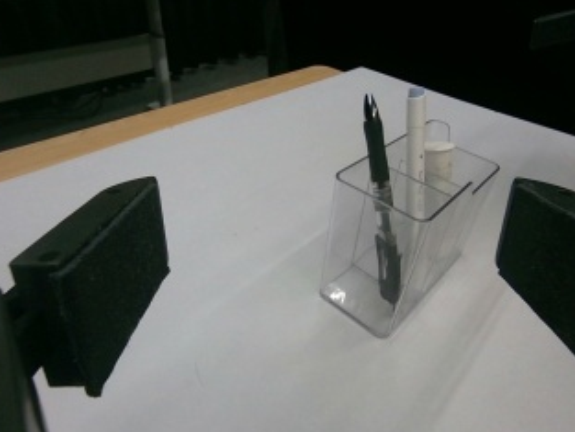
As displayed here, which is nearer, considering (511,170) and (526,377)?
(526,377)

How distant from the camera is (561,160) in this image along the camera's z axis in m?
0.474

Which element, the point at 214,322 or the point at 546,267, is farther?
the point at 214,322

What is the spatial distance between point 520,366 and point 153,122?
49.9 cm

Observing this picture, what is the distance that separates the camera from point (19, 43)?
5.906 feet

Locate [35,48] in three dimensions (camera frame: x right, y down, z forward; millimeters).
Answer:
(-1154, -768, 1863)

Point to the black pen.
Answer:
[377,190]

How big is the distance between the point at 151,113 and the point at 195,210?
275 millimetres

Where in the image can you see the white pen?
(414, 146)

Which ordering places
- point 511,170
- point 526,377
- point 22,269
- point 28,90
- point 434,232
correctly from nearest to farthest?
point 22,269, point 434,232, point 526,377, point 511,170, point 28,90

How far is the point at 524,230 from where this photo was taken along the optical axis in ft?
0.286

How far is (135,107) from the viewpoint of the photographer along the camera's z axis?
2.163 m

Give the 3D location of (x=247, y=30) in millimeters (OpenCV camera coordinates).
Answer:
(-278, -1290, 2774)

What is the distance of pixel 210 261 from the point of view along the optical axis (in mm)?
316

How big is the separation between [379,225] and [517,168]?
32.8 cm

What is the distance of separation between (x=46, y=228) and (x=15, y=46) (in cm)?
192.1

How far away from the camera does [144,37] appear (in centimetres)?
181.3

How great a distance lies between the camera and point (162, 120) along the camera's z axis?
1.824 feet

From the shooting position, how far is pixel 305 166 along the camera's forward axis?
44.0 cm
